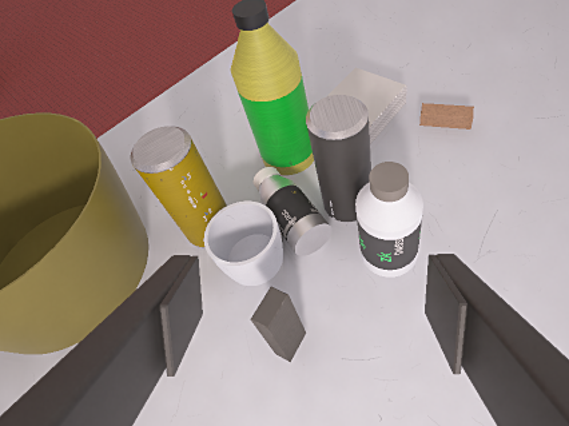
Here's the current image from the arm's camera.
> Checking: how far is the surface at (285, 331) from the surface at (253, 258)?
7 cm
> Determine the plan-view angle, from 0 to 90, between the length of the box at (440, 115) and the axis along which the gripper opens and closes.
15°
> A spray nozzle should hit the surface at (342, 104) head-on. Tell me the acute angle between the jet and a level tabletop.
90°
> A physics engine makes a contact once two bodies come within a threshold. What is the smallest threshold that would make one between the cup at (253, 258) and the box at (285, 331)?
5 cm
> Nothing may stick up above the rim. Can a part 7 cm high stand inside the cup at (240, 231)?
no
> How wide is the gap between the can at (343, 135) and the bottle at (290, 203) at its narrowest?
1 cm
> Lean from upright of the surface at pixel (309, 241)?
0°
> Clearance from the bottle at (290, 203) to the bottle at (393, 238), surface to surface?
3 cm
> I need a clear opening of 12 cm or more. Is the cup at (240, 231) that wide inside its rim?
no
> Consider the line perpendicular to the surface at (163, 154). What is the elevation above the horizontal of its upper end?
89°
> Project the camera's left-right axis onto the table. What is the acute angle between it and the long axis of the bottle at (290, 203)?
60°
